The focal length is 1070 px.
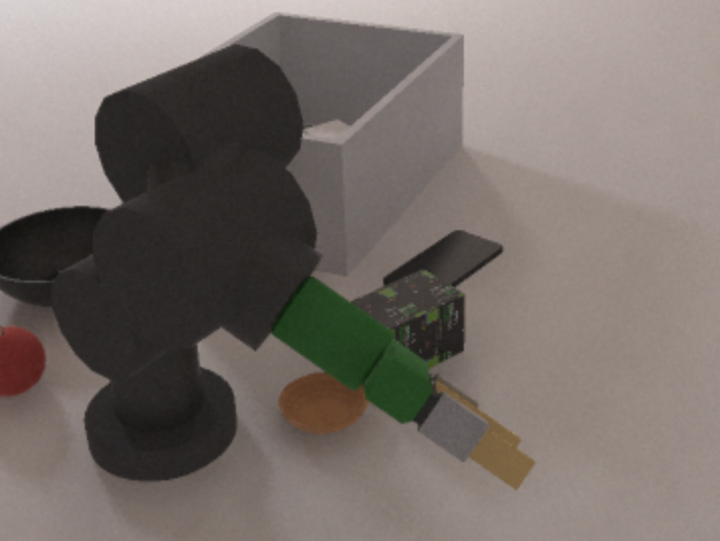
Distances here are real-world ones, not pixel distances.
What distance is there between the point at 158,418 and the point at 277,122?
32.1 cm

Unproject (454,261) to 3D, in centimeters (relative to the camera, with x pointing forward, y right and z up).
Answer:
(126.9, 11.3, 1.1)

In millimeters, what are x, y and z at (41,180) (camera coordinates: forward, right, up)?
(1510, -445, 126)

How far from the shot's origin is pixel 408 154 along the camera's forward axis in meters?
1.371

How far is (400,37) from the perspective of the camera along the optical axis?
1514 millimetres

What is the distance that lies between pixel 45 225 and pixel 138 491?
1.503 feet

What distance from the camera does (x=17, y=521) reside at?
3.071 feet

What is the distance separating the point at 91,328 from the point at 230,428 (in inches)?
6.69

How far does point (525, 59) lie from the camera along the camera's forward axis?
187.6 centimetres

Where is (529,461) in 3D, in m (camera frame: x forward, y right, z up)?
(0.706, 0.111, -0.125)

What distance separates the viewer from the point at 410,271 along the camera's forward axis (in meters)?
1.252

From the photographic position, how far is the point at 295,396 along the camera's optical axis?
1052 mm

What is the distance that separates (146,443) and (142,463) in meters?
0.018

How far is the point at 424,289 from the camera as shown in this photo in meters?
1.099

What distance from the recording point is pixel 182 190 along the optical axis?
714 millimetres

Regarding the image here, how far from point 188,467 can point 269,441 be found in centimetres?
8.3

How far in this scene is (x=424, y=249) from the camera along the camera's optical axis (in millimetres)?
1312
